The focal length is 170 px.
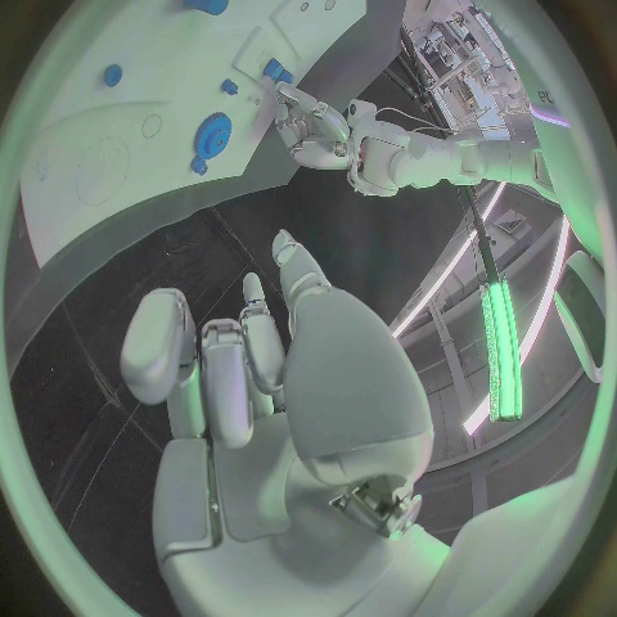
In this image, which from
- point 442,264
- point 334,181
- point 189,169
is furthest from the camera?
point 442,264

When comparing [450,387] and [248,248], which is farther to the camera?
[450,387]

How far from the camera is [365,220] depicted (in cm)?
103.4

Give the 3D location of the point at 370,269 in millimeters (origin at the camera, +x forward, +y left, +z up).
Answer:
(1160, -484, 224)

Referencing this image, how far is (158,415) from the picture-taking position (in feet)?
1.546

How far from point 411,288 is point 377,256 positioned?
1.310ft

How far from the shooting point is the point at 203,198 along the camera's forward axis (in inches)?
12.09

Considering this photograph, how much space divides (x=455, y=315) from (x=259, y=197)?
338.5 centimetres

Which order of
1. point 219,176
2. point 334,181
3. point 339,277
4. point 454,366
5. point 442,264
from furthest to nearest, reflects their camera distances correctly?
point 442,264, point 454,366, point 339,277, point 334,181, point 219,176

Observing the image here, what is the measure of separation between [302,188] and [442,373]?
9.983ft

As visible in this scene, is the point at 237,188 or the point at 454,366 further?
the point at 454,366

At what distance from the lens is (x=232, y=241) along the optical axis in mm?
960

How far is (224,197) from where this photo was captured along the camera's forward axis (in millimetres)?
378

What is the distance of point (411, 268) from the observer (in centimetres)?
116.8

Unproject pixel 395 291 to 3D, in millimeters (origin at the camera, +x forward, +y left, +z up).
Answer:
(1230, -719, 110)

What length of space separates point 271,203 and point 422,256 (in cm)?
114.1

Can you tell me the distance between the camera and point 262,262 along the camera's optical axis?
1089 mm

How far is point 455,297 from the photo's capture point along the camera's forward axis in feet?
8.225

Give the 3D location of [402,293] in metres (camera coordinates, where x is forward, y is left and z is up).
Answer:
(1.243, -0.799, 0.096)

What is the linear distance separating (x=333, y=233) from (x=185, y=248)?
86.3 centimetres

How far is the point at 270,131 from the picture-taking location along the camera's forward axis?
31.5 cm

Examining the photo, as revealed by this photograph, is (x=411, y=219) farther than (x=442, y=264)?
No

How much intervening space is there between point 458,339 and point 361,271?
246.9 centimetres
